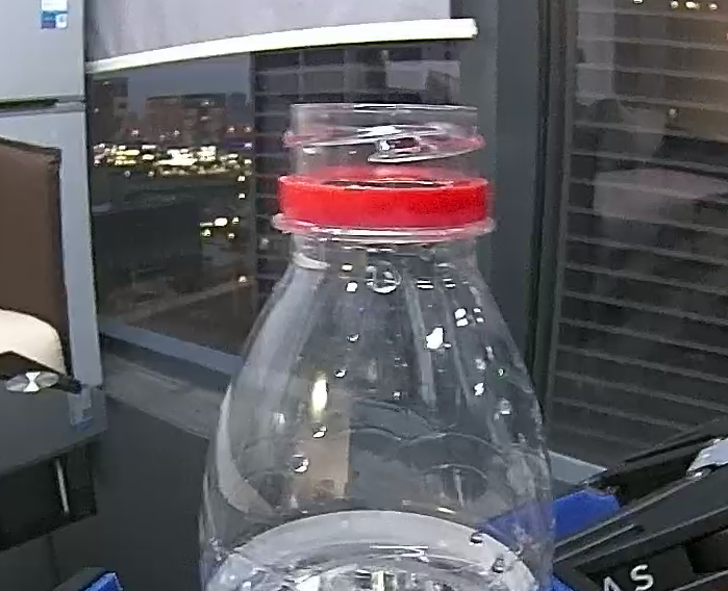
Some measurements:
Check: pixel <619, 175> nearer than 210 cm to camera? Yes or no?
Yes.
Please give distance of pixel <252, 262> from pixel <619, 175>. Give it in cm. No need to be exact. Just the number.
77
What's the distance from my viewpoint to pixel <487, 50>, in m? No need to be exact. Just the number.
1.16
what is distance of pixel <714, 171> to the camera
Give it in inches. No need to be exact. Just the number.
44
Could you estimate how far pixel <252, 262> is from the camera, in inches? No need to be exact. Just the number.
64
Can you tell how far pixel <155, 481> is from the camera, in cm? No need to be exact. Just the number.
38
